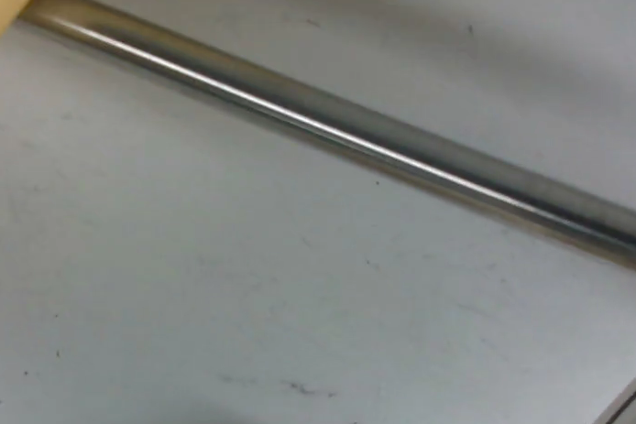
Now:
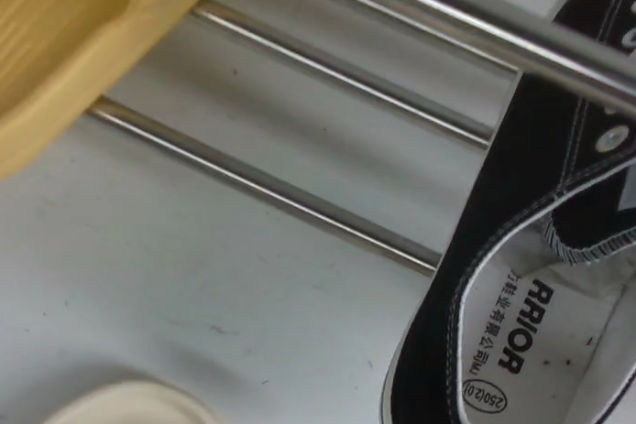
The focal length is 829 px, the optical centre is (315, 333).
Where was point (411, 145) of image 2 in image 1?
[629, 42]
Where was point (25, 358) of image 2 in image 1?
out of view
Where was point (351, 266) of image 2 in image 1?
[526, 266]
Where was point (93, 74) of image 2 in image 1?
out of view
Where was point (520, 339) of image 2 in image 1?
out of view
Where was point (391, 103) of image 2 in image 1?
out of view
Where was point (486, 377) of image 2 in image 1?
out of view
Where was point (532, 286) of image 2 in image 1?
out of view
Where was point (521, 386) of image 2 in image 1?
out of view
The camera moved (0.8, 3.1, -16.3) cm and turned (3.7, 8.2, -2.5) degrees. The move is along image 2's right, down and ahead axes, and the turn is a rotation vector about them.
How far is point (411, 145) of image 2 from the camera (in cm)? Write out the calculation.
Match in image 1: (629, 42)
Lens distortion: small
Without the rotation = (629, 42) rotated by (-3.7, -8.2, 2.5) degrees = (505, 122)
Parallax in x = 505 − 411 = 94 px
Pixels from centre = 505 − 315 = 190 px
Depth = (focal length × move right − pixels from centre × move ahead) ÷ parallax = (829 × 0.8 − 190 × (-16.3)) ÷ 94 = (663.2 − (-3097)) ÷ 94 = 3760.2 ÷ 94 = 40.0 cm
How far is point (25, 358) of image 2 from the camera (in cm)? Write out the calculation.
Match in image 1: out of view, so can't triangulate
Depth by eye ≈ 38.0 cm
